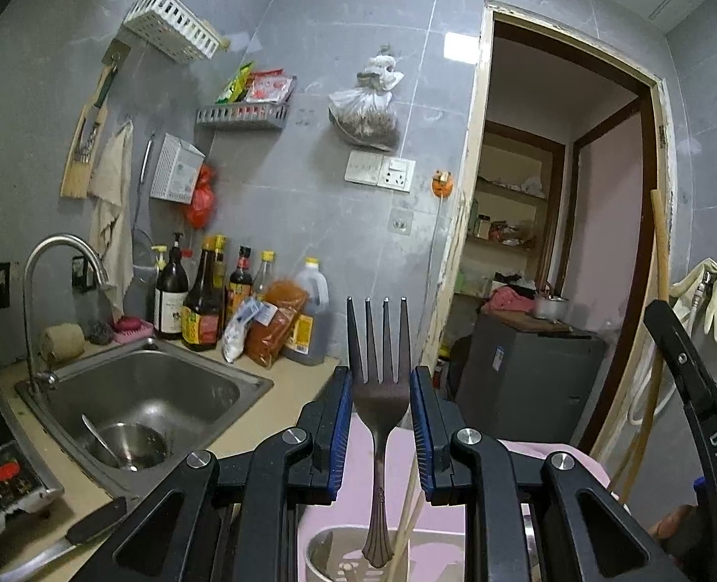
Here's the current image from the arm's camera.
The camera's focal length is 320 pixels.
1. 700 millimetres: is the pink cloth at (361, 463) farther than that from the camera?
No.
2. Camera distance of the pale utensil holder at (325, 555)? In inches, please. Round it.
Depth: 6 inches.
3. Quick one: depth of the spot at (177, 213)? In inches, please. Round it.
Around 30 inches.
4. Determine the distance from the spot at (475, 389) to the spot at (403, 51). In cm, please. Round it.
Around 140 centimetres, point to point.
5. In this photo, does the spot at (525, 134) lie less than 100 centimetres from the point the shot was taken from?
No.
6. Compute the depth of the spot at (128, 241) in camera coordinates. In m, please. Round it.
0.57 metres.
